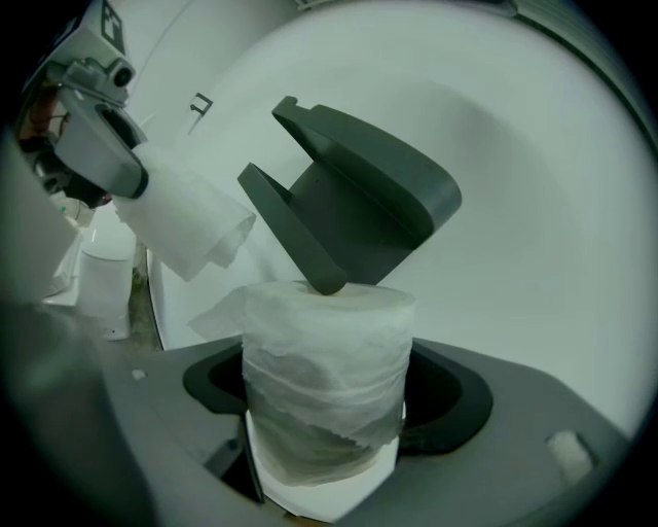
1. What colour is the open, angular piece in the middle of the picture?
It is a dark grey-green.
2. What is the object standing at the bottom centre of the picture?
It is a roll of white paper, like toilet paper or paper towel, with slightly crumpled outer layers.
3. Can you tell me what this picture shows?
A fisheye view shows a white paper roll standing in front of a dark angular gripper-like piece, with a mechanical arm holding a piece of white tissue at the upper left and a smooth white surface behind.
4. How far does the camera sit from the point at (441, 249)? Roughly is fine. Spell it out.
five inches
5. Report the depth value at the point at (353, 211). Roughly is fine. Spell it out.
six inches
